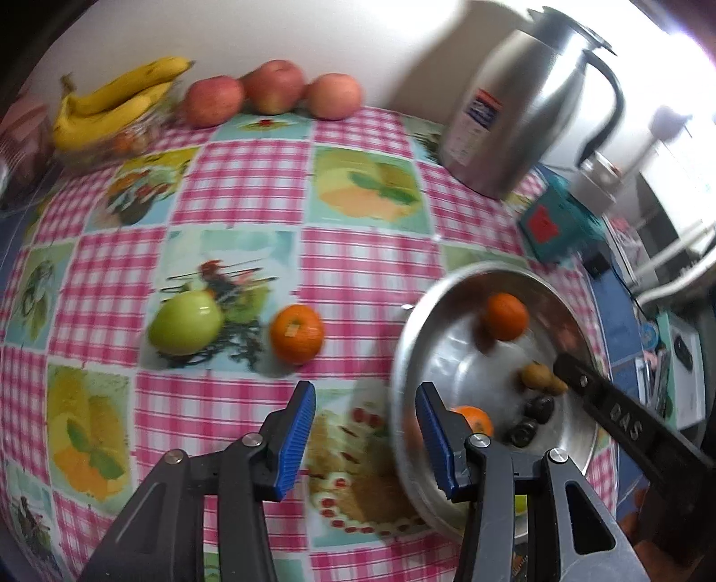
depth excess of the tablecloth at <366, 250> over the green apple at <185, 323>: 3.3 inches
farther-by the surface at <508, 420> vs the surface at <197, 356>: 1.4 inches
depth reading for the surface at <428, 154>: 12.1 inches
depth to the surface at <319, 181>: 9.4 inches
point-to-point distance the green apple at <185, 323>–the tablecloth at <366, 250>: 5.9 inches
depth reading for the surface at <523, 113>: 7.5 inches
the surface at <239, 313> z distance from camera: 7.2 inches
depth reading for the surface at <253, 379>: 6.7 inches
